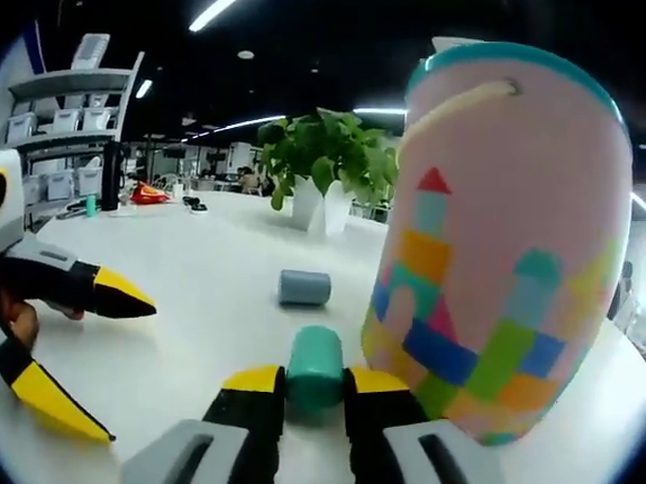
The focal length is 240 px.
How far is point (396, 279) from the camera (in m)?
0.127
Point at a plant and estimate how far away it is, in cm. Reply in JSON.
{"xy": [325, 145], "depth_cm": 44.1}
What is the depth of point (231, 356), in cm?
13.7
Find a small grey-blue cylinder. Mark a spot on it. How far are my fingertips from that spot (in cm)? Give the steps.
Where the fingertips would meet: at (325, 358), depth ≈ 12.8 cm
Small grey-blue cylinder: at (302, 288), depth ≈ 20.3 cm
Forward = object depth - fingertip depth = 20.3 - 12.8 = 7.5 cm
Right of the fingertips ≈ -1.4 cm
Down from the fingertips ≈ -3.3 cm
Distance = √(forward² + right² + down²) = √(7.5² + (-1.4)² + (-3.3)²) = 8.3 cm
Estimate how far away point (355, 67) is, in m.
2.370
